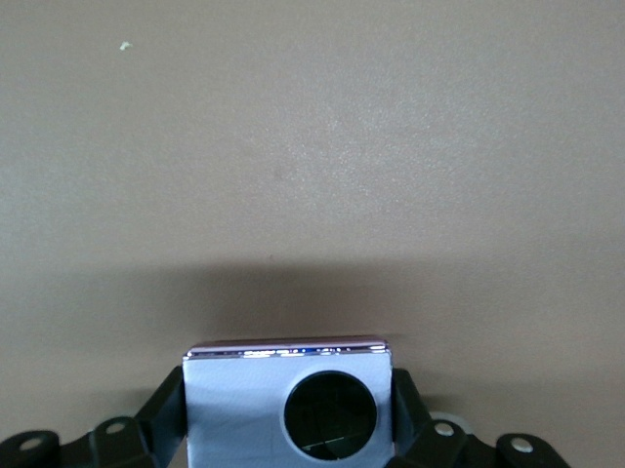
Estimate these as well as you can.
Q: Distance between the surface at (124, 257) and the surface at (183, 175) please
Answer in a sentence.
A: Measured point to point, the surface at (124, 257) and the surface at (183, 175) are 3.9 cm apart.
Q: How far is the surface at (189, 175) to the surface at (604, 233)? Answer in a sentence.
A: Going straight from the surface at (189, 175) to the surface at (604, 233) covers 15.7 cm.
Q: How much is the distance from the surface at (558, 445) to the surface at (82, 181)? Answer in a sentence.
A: A straight line from the surface at (558, 445) to the surface at (82, 181) would be 20.6 cm long.
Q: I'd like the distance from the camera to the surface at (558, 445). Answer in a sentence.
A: Measured from the camera, the surface at (558, 445) is 14.3 cm away.
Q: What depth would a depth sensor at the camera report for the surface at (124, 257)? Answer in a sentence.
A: The depth at the surface at (124, 257) is 14.3 cm.
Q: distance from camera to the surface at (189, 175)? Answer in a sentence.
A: By my estimate, the surface at (189, 175) is 14.1 cm from the camera.
